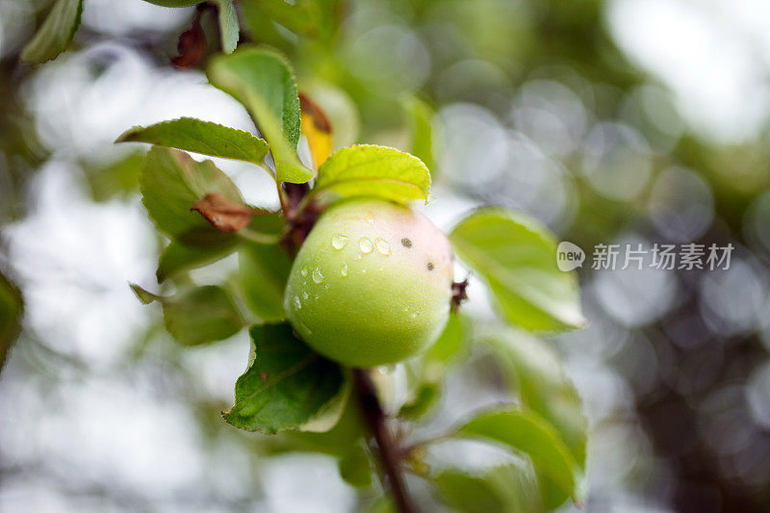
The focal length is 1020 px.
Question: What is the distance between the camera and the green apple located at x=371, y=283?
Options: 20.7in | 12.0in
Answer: 12.0in

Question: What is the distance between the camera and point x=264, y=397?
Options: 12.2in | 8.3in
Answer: 12.2in

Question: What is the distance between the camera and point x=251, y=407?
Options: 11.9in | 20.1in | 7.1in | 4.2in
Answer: 11.9in

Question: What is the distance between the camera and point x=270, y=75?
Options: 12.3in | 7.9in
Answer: 12.3in

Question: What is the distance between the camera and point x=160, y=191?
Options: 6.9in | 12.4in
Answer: 12.4in

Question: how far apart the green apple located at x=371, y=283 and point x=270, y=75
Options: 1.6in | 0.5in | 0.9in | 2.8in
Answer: 2.8in

